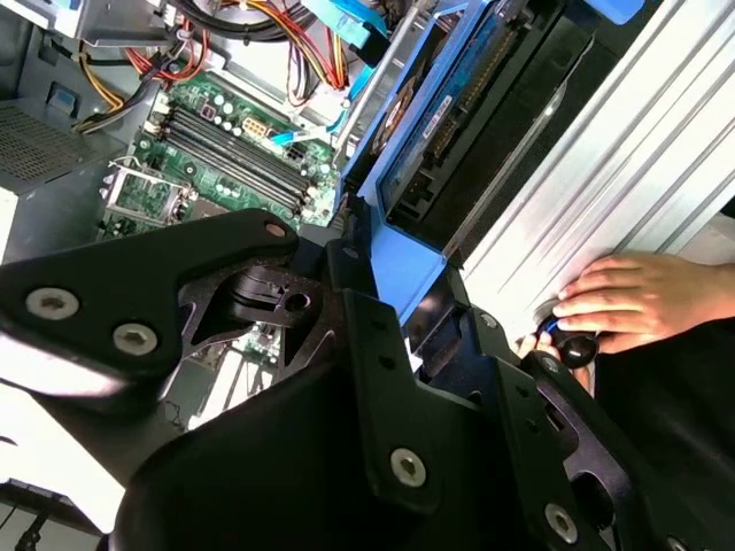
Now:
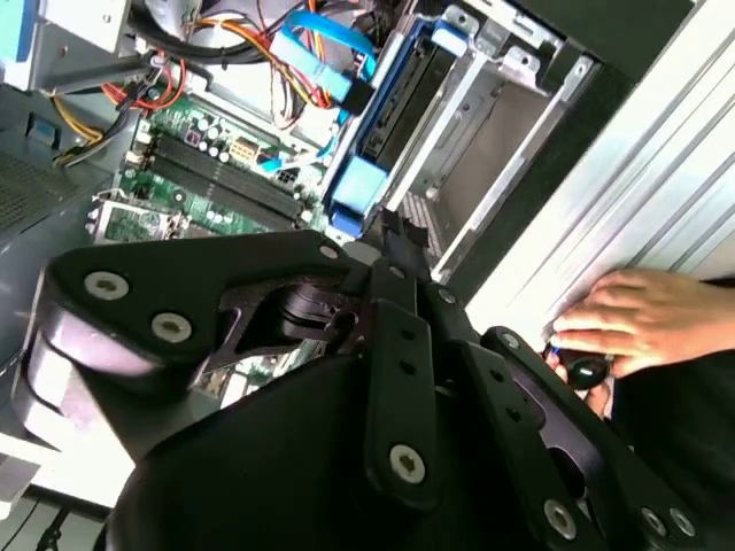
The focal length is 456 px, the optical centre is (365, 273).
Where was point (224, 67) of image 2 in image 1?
[246, 43]
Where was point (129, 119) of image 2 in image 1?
[148, 91]
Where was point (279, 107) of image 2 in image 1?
[292, 87]
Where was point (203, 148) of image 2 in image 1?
[218, 122]
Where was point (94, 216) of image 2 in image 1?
[109, 181]
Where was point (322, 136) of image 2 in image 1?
[331, 114]
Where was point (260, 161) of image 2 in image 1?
[271, 136]
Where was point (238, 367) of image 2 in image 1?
[234, 344]
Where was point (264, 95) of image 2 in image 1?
[279, 75]
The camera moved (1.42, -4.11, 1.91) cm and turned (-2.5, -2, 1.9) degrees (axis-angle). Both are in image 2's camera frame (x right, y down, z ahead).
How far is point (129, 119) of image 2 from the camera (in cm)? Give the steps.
Same point in image 1: (148, 91)
Lens distortion: small
Without the rotation = (148, 91) rotated by (2.5, 2, -1.9) degrees = (157, 78)
Disparity in y = 78 - 119 = -41 px
Pixels from centre = 78 - 273 = -195 px
Depth = (focal length · move down - pixels from centre · move ahead) / disparity = (456 · (-4.11) - (-195) · 1.91) / (-41) = (-1874.16 - (-372.45)) / (-41) = -1501.71 / (-41) = 36.6 cm
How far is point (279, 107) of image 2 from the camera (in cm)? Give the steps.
Same point in image 1: (292, 87)
Lens distortion: small
Without the rotation = (292, 87) rotated by (2.5, 2, -1.9) degrees = (300, 67)
Disparity in y = 67 - 107 = -40 px
Pixels from centre = 67 - 273 = -206 px
Depth = (focal length · move down - pixels from centre · move ahead) / disparity = (456 · (-4.11) - (-206) · 1.91) / (-40) = (-1874.16 - (-393.46)) / (-40) = -1480.7 / (-40) = 37.0 cm
